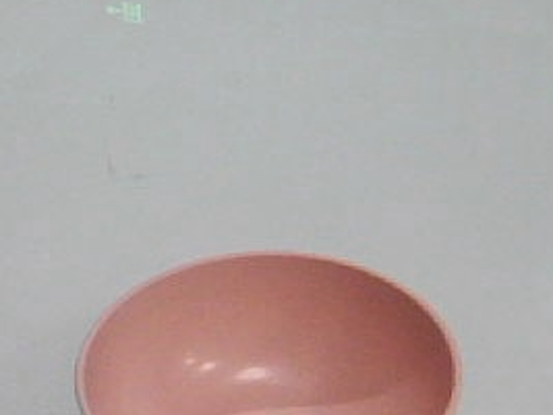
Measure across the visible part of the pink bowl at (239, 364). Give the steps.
Actual size ≈ 13.0 cm
Opposite edges: (77, 380), (458, 390)
Apparent size = √((458 - 77)² + (390 - 380)²) = 381 px
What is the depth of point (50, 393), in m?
0.438
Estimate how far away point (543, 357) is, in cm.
43.6
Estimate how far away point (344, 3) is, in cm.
78.1
